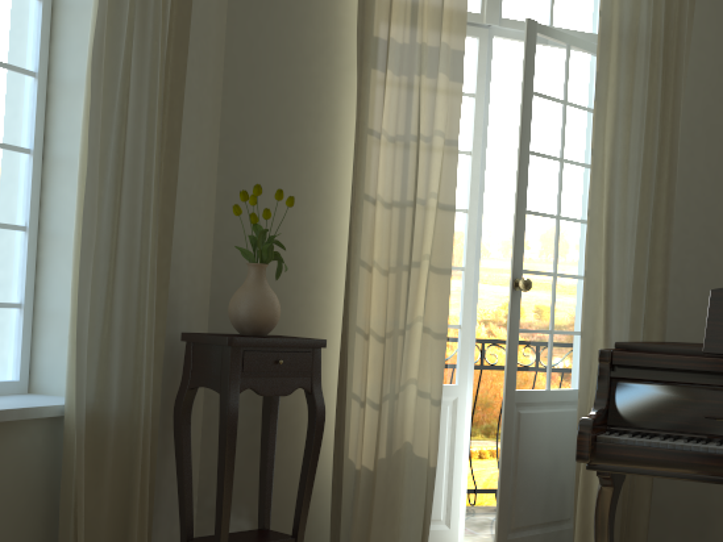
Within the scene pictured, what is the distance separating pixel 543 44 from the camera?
5715mm

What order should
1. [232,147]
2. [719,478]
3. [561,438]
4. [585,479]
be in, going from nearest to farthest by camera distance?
[719,478] < [232,147] < [585,479] < [561,438]

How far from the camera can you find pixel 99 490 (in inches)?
165

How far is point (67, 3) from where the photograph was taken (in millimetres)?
4525

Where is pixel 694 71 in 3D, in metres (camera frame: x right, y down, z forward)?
(1.71, -1.02, 5.93)

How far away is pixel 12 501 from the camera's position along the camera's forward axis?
401 cm

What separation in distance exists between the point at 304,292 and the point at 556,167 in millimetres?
1503

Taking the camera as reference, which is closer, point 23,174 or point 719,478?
point 719,478

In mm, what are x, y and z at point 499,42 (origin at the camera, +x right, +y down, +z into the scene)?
(1584, -2610, 13350)

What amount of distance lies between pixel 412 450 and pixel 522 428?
67 centimetres

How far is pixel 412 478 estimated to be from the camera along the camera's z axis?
5.24m

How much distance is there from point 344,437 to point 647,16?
253 centimetres

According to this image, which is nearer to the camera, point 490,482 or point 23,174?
point 23,174

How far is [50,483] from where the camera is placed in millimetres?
4174

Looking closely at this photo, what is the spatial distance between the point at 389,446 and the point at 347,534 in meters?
0.42

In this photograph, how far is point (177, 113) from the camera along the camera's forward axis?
176 inches

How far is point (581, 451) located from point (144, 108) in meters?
1.99

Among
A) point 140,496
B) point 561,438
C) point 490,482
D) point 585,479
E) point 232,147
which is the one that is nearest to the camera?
point 140,496

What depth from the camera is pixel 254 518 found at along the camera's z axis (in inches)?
202

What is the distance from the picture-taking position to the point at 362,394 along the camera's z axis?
5070mm

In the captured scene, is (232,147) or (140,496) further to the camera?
(232,147)

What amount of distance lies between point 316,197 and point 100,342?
4.56ft

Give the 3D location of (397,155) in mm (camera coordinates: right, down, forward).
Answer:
(158, -507, 5157)
